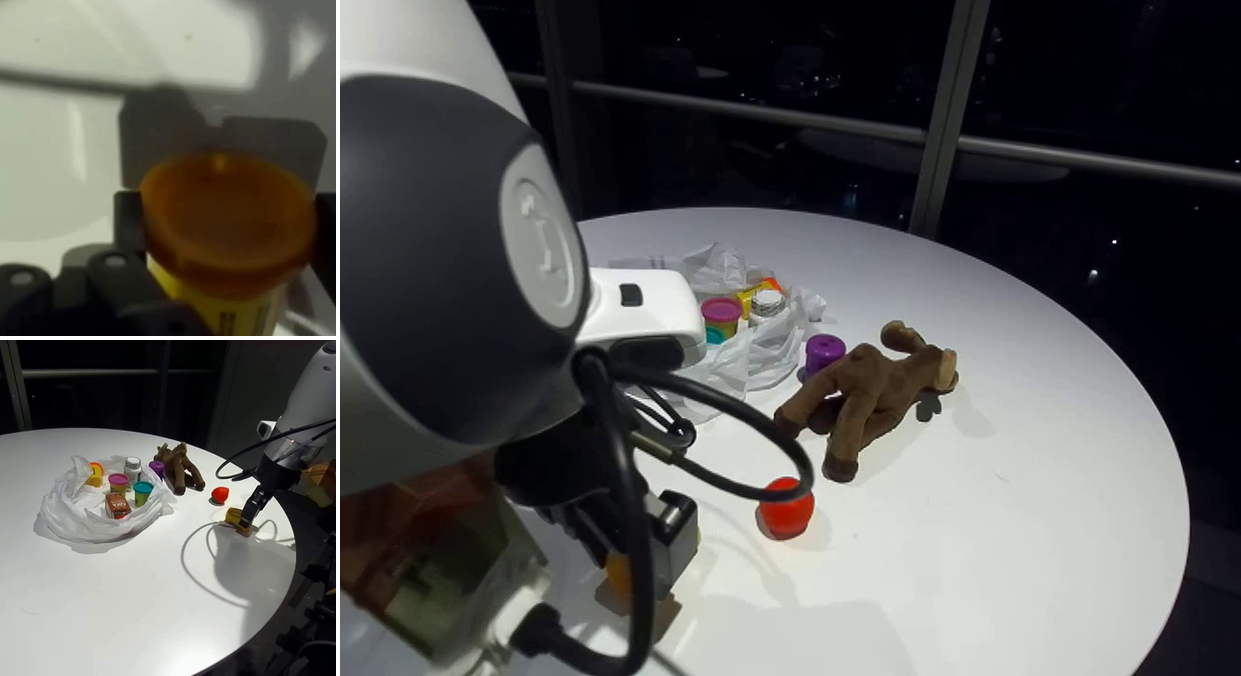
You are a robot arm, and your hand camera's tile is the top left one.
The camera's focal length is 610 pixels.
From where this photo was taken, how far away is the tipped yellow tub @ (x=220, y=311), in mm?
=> About 161 mm.
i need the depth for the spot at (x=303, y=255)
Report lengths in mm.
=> About 158 mm.
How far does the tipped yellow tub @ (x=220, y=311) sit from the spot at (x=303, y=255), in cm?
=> About 2.6 cm.
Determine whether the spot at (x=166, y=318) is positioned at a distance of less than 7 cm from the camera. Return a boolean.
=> False
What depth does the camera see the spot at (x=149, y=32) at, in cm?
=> About 17.2 cm.
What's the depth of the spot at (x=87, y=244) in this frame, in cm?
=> About 20.8 cm.
